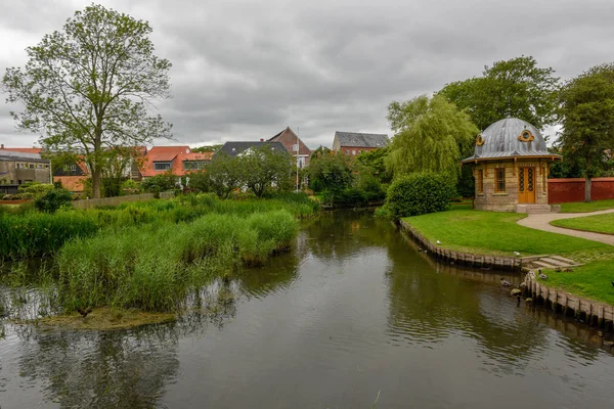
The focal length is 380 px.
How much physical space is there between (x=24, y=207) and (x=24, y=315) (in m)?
14.5

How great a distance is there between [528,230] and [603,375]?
11020 mm

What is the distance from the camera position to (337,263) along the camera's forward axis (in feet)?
52.3

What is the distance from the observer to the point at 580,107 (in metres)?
24.3

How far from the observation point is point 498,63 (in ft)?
103

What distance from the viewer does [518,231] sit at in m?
16.5

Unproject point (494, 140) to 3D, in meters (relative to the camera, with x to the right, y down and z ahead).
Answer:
(12.14, -4.14, 24.59)

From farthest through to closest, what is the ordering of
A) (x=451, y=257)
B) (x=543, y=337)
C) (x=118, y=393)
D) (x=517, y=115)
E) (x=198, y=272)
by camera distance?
(x=517, y=115) > (x=451, y=257) > (x=198, y=272) > (x=543, y=337) > (x=118, y=393)

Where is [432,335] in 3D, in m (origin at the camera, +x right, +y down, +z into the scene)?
(2.75, 2.89, 8.36)

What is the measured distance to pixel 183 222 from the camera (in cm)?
1772

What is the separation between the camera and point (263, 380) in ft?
21.7

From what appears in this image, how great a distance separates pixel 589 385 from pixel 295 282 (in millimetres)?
8304

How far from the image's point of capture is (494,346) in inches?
308

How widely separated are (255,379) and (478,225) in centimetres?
1598

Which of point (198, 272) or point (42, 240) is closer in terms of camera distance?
point (198, 272)

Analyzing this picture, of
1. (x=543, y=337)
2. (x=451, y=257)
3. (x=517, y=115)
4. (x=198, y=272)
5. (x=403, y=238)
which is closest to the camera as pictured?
(x=543, y=337)

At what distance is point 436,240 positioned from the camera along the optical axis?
17219mm

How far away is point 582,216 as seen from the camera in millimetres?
19672

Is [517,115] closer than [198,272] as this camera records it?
No

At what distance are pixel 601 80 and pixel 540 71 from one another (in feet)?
25.4

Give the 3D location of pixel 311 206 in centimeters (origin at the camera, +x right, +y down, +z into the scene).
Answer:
(44, 15, 3644)

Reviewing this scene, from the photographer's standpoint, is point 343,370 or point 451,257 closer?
point 343,370

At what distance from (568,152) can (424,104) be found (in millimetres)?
10808
